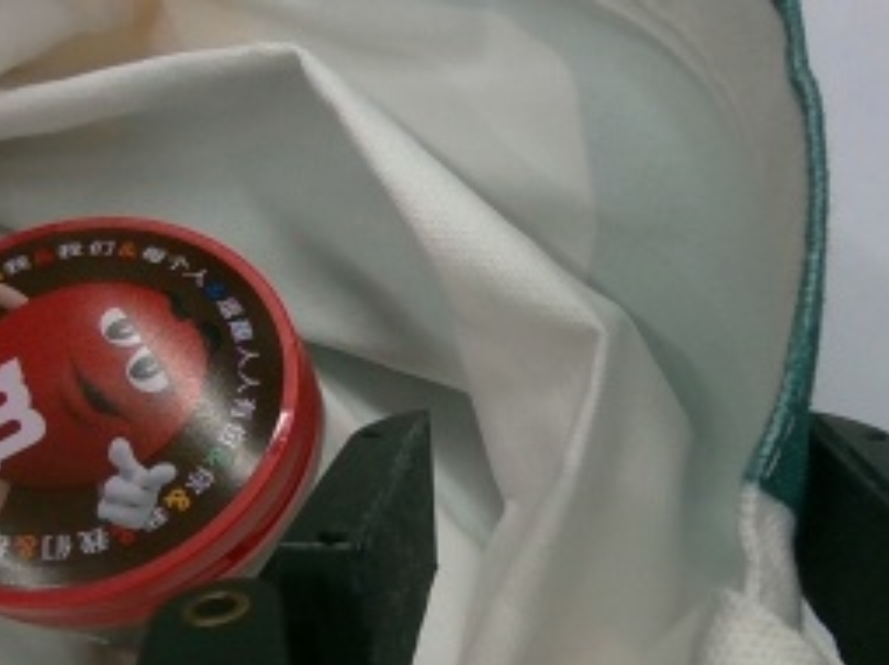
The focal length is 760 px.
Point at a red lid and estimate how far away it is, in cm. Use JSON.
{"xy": [82, 407], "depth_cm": 10.8}
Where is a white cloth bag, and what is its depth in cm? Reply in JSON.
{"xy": [505, 292], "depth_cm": 12.6}
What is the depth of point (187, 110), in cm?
16.8
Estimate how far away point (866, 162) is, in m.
0.250
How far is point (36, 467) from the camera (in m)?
0.105
